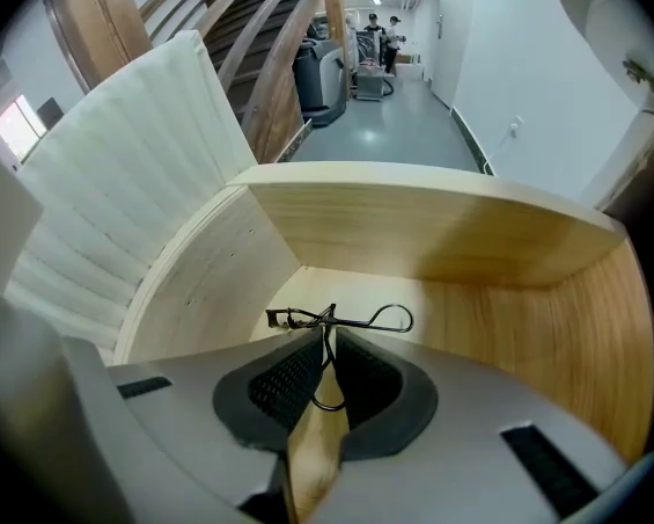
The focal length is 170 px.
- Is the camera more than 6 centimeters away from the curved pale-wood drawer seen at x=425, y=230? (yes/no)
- yes
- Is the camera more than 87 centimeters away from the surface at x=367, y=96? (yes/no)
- yes
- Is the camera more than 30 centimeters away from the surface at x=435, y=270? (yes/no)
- no
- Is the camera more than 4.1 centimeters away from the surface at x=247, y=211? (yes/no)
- yes
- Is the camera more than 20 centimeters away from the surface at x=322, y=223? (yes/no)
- no
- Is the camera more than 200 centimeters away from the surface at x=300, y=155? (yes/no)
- no
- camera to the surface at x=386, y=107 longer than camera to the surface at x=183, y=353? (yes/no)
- yes
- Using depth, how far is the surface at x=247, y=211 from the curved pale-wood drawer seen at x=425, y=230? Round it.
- about 10 centimeters
